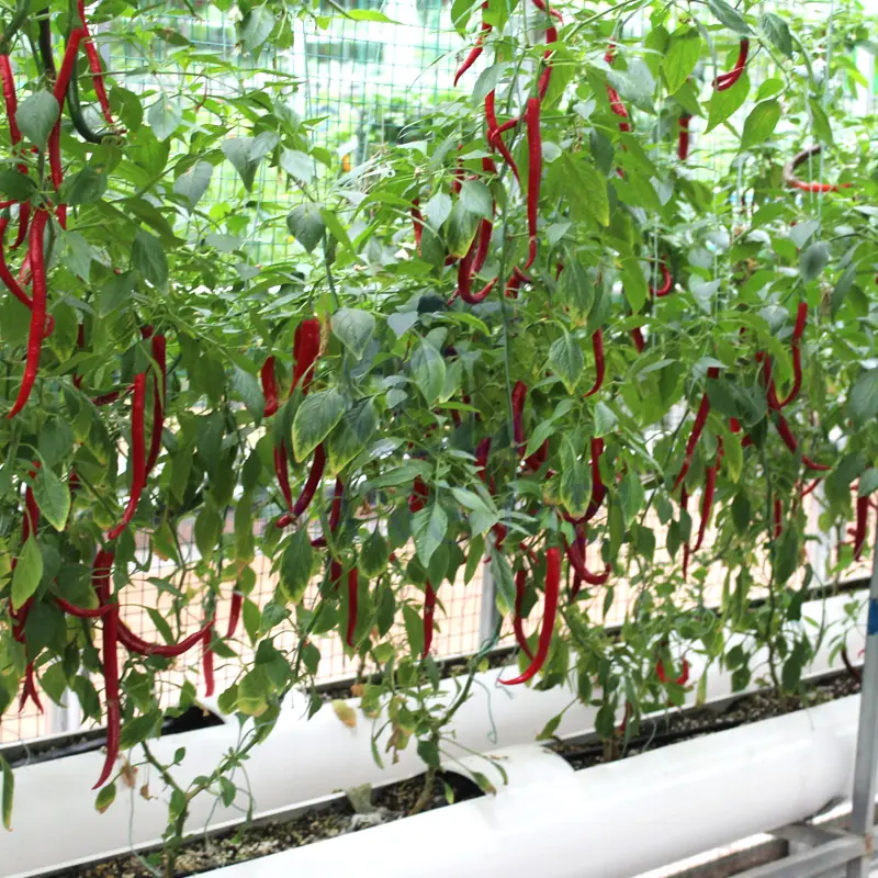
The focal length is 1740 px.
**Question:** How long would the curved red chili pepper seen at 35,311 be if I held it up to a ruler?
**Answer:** 0.17 m

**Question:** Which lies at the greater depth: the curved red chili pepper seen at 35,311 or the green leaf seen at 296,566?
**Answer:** the green leaf

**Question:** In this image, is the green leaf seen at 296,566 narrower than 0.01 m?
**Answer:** no

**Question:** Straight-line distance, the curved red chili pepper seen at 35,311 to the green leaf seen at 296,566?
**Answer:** 0.40 m

